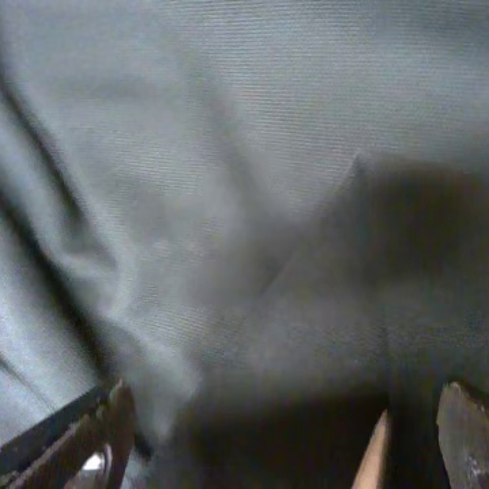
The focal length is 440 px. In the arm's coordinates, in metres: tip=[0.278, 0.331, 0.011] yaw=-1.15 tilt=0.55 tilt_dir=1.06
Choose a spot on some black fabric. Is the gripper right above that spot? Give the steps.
Black fabric: at (140, 218)
Going straight down, the gripper lands at: (310, 379)
Offset right in the picture ≈ -0.055 m
Offset up in the picture ≈ 0.042 m
Picture right, in the arm's axes = (cos(yaw), sin(yaw)) = (cos(-1.15), sin(-1.15)) = (0.408, -0.913)
Picture up, in the arm's axes = (-sin(yaw), cos(yaw)) = (0.913, 0.408)
Move = offset right × picture right + offset up × picture up = -0.055 × (0.408, -0.913) + 0.042 × (0.913, 0.408) = (0.016, 0.067) m
Goal = tip + move = (0.278, 0.331) + (0.016, 0.067) = (0.294, 0.398) m
Distance to move = √(0.016² + 0.067²) = 0.069 m
Lined up (within 0.02 m)? 0.069 ≥ 0.02, so no
